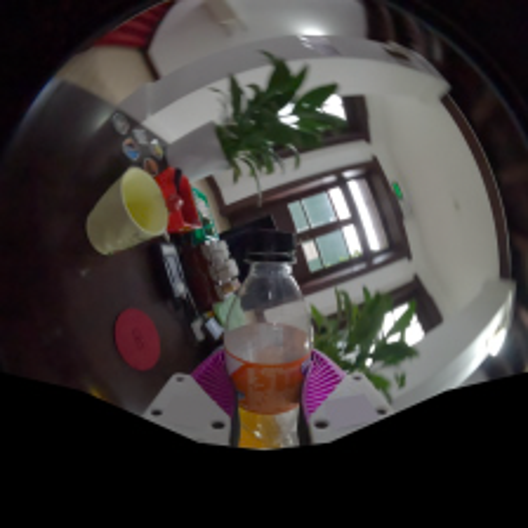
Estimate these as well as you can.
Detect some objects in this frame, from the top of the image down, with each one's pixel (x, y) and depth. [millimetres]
- window: [352, 109]; 2594 mm
- round badge: [121, 123]; 274 mm
- green potted plant: [258, 123]; 436 mm
- round badge: [140, 135]; 353 mm
- round badge: [130, 149]; 314 mm
- round badge: [156, 149]; 427 mm
- round badge: [149, 166]; 385 mm
- red bag: [175, 187]; 384 mm
- pale yellow cup: [133, 210]; 249 mm
- window: [347, 222]; 3480 mm
- black monitor: [236, 239]; 994 mm
- red round coaster: [135, 335]; 229 mm
- green potted plant: [354, 338]; 524 mm

